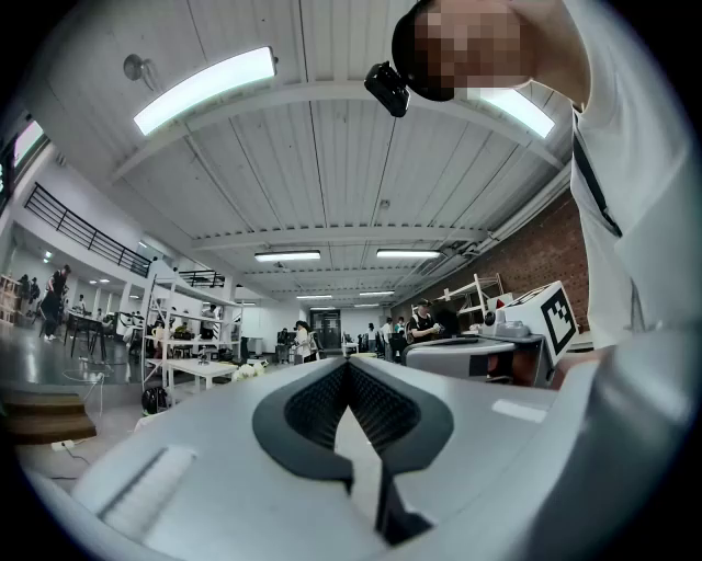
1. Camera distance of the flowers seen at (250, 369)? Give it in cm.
About 69.4 centimeters.
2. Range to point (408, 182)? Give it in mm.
1878 millimeters.
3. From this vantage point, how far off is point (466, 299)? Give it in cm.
It's 360.9 centimeters away.
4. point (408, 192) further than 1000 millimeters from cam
Yep
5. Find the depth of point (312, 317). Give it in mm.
Approximately 5660 millimeters.
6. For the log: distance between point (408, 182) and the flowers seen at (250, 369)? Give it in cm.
Close to 241.6 centimeters.
